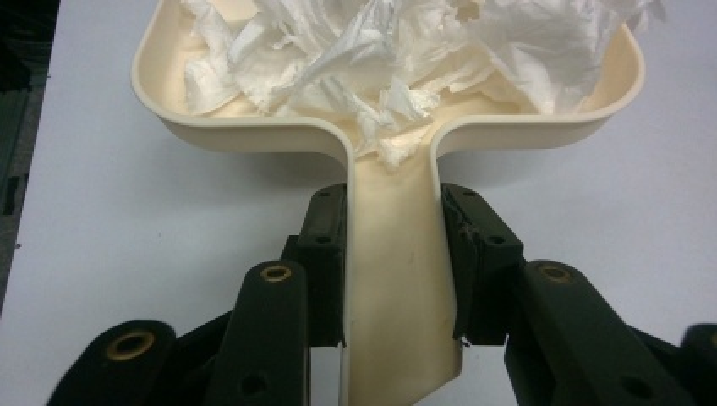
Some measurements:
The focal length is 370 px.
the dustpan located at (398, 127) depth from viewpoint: 4.5 inches
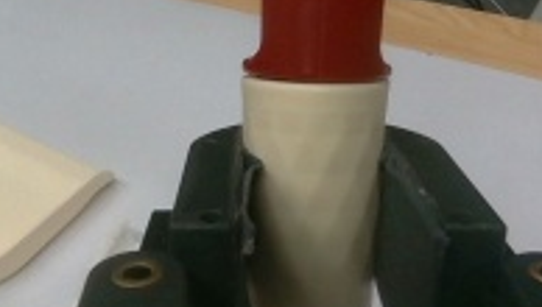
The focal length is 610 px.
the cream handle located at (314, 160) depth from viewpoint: 3.5 inches
